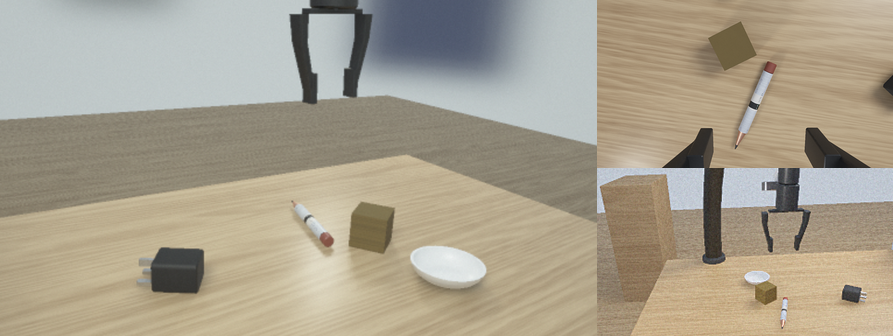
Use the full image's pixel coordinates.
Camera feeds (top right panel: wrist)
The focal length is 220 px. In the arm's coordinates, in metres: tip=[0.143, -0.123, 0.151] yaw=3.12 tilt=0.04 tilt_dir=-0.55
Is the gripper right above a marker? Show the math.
Marker: at (755, 101)
Going straight down, the gripper lands at: (755, 87)
Gap right in the picture ≈ 0.000 m
Gap up in the picture ≈ -0.016 m
Picture right, in the arm's axes = (cos(yaw), sin(yaw)) = (cos(3.12), sin(3.12)) = (-1.000, 0.022)
Picture up, in the arm's axes = (-sin(yaw), cos(yaw)) = (-0.022, -1.000)
Move = gap right · picture right + gap up · picture up = 0.000 · (-1.000, 0.022) + (-0.016) · (-0.022, -1.000) = (0.000, 0.016) m
New position = tip + move = (0.143, -0.123) + (0.000, 0.016) = (0.143, -0.107) m
Length of the move = √(0.000² + 0.016²) = 0.016 m
Lined up (within 0.02 m)? 0.016 < 0.02, so yes
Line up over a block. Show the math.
Block: at (732, 46)
Going straight down, the gripper lands at: (755, 87)
Gap right in the picture ≈ -0.029 m
Gap up in the picture ≈ 0.061 m
Picture right, in the arm's axes = (cos(yaw), sin(yaw)) = (cos(3.12), sin(3.12)) = (-1.000, 0.022)
Picture up, in the arm's axes = (-sin(yaw), cos(yaw)) = (-0.022, -1.000)
Move = gap right · picture right + gap up · picture up = -0.029 · (-1.000, 0.022) + 0.061 · (-0.022, -1.000) = (0.028, -0.062) m
New position = tip + move = (0.143, -0.123) + (0.028, -0.062) = (0.171, -0.185) m
Length of the move = √(0.028² + (-0.062)²) = 0.068 m
Lined up before the move (within 0.02 m)? 0.068 ≥ 0.02, so no
